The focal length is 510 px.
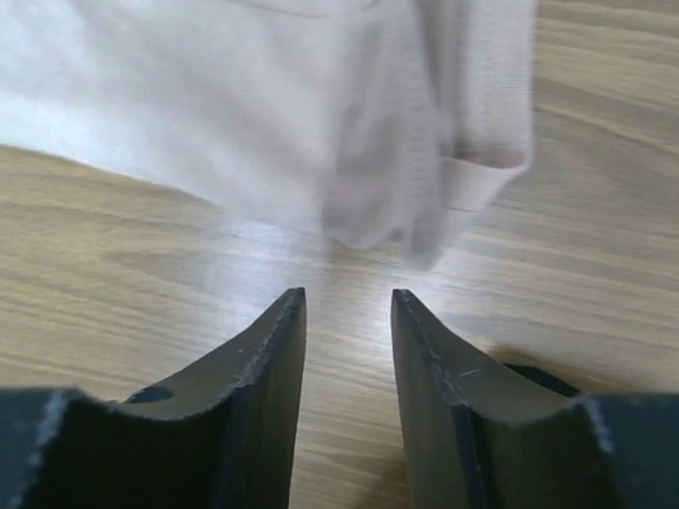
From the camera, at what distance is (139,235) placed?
19.2 centimetres

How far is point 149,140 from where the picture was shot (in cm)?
17.7

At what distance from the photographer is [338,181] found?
0.174m

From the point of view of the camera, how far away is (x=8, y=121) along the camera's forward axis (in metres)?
0.181

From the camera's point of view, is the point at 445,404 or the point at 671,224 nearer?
the point at 445,404

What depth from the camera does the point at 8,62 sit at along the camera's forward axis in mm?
174

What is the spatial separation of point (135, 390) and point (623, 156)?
212 millimetres

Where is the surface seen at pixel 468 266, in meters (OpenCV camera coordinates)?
(0.048, 0.004, 0.188)

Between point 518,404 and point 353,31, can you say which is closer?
point 518,404

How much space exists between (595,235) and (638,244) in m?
0.016

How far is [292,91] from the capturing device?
0.553ft

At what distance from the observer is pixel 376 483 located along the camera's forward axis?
0.731 feet

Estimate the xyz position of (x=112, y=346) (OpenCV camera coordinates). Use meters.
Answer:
(-0.095, 0.038, 0.210)

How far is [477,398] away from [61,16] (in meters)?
0.177

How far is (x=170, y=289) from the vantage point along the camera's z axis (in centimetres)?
19.9

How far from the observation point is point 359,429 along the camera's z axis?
0.700 feet

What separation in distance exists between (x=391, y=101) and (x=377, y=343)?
92mm

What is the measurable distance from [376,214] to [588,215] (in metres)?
0.076

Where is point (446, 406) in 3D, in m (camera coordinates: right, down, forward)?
(0.014, 0.020, 0.065)

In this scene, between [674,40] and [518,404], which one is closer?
[518,404]

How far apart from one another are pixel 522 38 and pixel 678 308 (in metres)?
0.117
